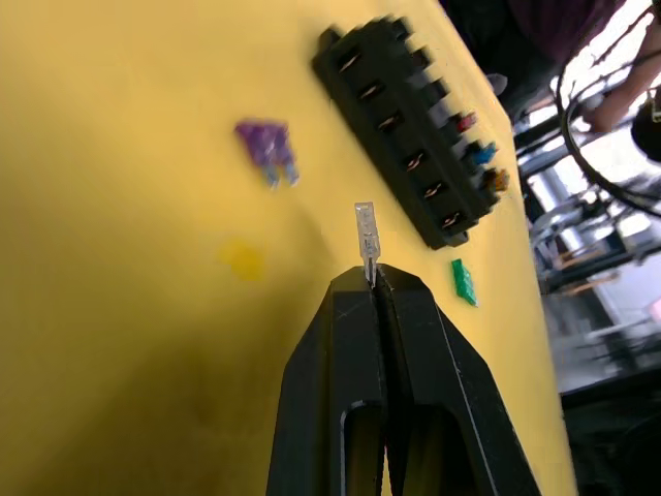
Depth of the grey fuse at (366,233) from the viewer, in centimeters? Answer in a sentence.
The camera is separated from the grey fuse at (366,233) by 10 centimeters.
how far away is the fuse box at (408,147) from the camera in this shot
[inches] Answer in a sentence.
The fuse box at (408,147) appears at a camera distance of 6 inches.
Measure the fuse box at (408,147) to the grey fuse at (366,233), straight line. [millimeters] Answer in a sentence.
As the crow flies, the fuse box at (408,147) to the grey fuse at (366,233) is 73 millimeters.
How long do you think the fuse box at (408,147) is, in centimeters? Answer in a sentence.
At its longest, the fuse box at (408,147) measures roughly 9 centimeters.
